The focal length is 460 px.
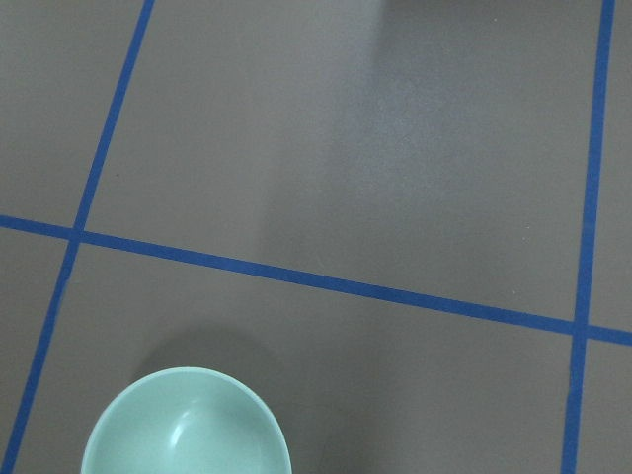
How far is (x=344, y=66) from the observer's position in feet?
1.280

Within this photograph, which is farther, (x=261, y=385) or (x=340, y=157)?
(x=340, y=157)

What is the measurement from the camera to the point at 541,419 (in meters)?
0.325

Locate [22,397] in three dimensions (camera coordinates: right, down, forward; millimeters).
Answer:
(-231, 128, 357)

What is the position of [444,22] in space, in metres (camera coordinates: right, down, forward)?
(0.110, -0.183, 0.391)

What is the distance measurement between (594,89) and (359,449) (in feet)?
1.109

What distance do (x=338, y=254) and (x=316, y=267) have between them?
0.78 inches

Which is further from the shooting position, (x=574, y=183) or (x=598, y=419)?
(x=574, y=183)

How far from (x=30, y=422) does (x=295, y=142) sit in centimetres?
30.4

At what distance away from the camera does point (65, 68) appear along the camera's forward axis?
0.411 meters

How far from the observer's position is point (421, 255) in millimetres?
354

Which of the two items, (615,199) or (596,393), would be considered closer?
(596,393)

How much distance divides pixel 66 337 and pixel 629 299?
0.433 m

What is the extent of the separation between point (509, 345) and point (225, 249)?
0.749ft

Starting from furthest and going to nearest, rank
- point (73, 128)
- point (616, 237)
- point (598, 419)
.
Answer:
point (73, 128) → point (616, 237) → point (598, 419)

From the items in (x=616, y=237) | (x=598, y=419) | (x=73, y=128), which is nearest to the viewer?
(x=598, y=419)

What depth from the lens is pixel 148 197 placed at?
381 mm

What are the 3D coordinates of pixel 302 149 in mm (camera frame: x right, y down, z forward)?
(-11, -71, 378)

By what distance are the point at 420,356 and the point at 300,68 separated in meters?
0.257

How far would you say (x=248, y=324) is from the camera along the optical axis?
1.161 feet

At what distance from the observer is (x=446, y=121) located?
37.3 cm

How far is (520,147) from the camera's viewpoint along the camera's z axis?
36.4cm

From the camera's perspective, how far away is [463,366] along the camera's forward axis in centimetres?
33.5
